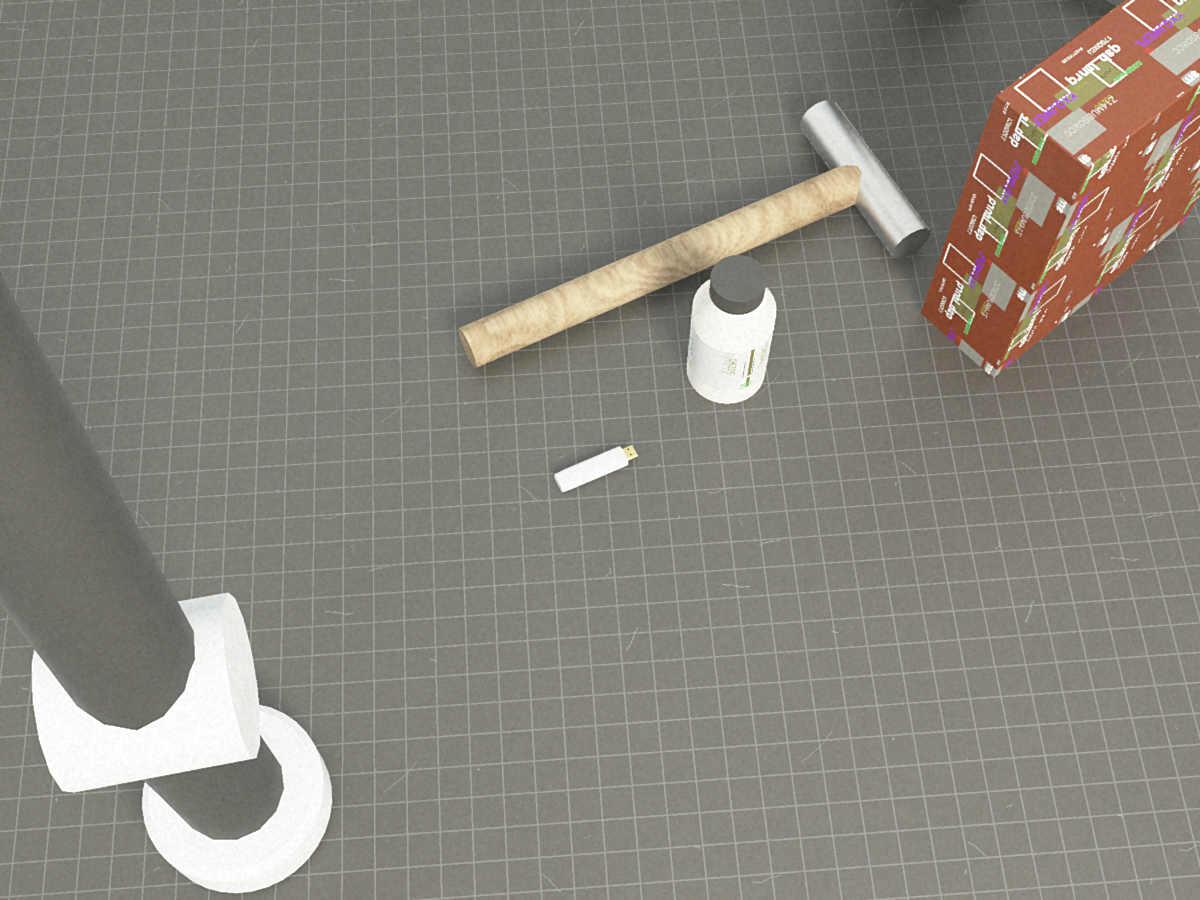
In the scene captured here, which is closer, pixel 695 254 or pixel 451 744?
pixel 451 744

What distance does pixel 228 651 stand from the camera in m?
0.596

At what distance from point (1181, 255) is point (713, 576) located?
0.362m

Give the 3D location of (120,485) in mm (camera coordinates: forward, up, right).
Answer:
(861, -20, -271)

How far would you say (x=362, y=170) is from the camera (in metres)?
0.962

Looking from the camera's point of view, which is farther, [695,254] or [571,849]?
[695,254]

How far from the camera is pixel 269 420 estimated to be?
880 mm

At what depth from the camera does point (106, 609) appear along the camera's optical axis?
51.4 cm

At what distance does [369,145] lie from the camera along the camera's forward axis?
38.24 inches

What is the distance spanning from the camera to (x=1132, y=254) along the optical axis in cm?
90.8

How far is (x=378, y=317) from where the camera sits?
912mm

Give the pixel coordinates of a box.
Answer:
(1073, 180)

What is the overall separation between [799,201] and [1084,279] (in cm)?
17.2

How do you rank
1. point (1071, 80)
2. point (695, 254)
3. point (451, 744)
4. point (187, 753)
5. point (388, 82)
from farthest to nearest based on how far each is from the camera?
point (388, 82) > point (695, 254) > point (451, 744) > point (1071, 80) > point (187, 753)

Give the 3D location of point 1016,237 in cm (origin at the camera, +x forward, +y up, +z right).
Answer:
(79.2, 11.0, 21.6)

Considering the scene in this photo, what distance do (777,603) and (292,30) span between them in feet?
1.665

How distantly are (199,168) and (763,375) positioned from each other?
0.381 m

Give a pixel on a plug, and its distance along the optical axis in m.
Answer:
(594,467), 0.858 m

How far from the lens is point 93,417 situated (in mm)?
881
